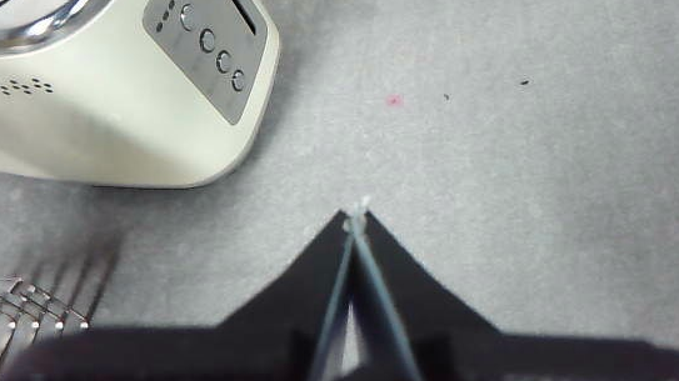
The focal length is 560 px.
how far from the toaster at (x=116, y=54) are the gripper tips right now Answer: around 0.186 meters
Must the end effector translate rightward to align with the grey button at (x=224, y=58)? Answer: no
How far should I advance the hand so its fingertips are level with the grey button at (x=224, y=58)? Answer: around 0.213 meters
